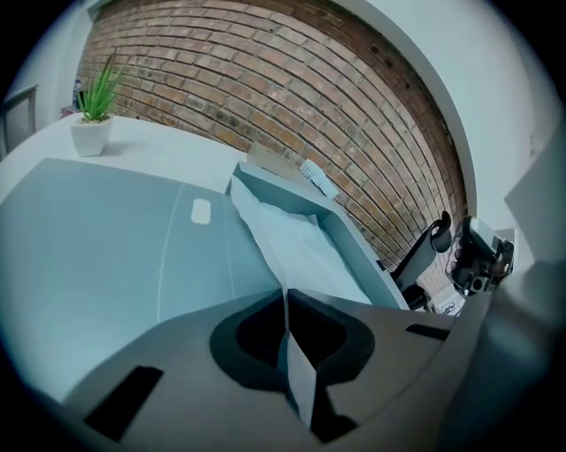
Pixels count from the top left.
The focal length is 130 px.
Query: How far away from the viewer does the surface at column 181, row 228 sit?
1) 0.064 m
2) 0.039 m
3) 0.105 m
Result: 3
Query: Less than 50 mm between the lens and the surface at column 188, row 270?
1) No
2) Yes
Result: 1
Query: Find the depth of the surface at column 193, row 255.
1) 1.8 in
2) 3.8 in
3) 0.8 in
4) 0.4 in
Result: 2
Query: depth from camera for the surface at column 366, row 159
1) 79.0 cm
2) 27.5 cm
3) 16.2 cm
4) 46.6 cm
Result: 4
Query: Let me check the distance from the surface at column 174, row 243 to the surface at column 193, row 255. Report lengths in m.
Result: 0.019 m
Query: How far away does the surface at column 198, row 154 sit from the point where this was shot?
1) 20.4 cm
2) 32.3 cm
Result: 1
